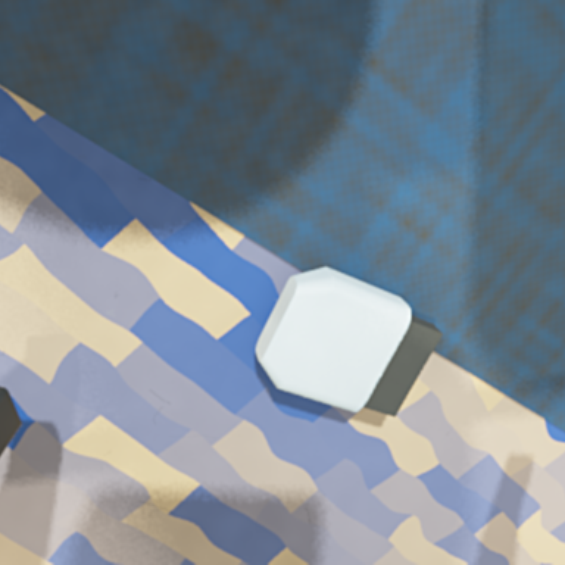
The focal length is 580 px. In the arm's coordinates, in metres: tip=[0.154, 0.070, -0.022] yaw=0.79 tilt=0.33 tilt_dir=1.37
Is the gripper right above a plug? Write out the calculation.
Plug: at (345, 343)
Going straight down, the gripper lands at: (316, 335)
Gap right in the image ≈ 0.006 m
Gap up in the image ≈ -0.003 m
Image right, in the arm's axes = (cos(yaw), sin(yaw)) = (cos(0.79), sin(0.79)) = (0.704, 0.710)
Image up, in the arm's axes = (-sin(yaw), cos(yaw)) = (-0.710, 0.704)
Move = gap right · image right + gap up · image up = 0.006 · (0.704, 0.710) + (-0.003) · (-0.710, 0.704) = (0.006, 0.002) m
Goal = tip + move = (0.154, 0.070) + (0.006, 0.002) = (0.160, 0.072) m
Length of the move = √(0.006² + 0.002²) = 0.006 m
Lined up (within 0.02 m)? 0.006 < 0.02, so yes
